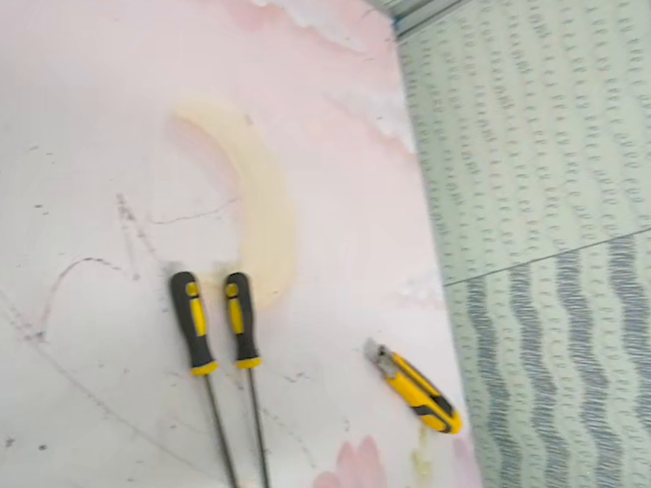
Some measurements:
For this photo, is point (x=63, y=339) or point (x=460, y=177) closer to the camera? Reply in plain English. The nearer to the camera, of point (x=63, y=339) and point (x=460, y=177), is point (x=63, y=339).
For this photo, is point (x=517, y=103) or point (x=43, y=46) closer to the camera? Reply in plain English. The nearer to the camera, of point (x=517, y=103) and point (x=43, y=46), is point (x=43, y=46).
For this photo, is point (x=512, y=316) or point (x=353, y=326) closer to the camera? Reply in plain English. The nearer to the camera, of point (x=512, y=316) and point (x=353, y=326), is point (x=353, y=326).
